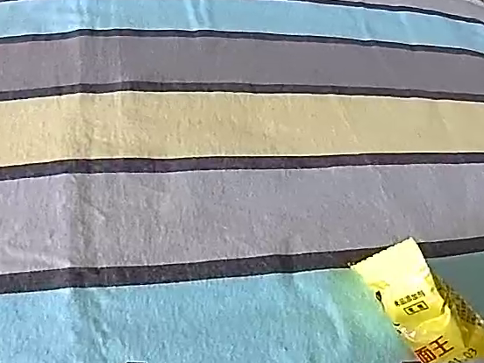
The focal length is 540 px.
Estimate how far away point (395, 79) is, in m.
0.291
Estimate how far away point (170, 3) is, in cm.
29.6
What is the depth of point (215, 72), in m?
0.258
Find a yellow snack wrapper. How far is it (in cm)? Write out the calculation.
Pixel: (466, 358)
Edge pixels: (412, 349), (464, 300)
Size in the image = sqrt((464 - 412)**2 + (349 - 300)**2) = 71 px
True size ~ 2.2 cm
Depth = focal length * true size / size in the image = 540 * 2.2 / 71 = 16.7 cm
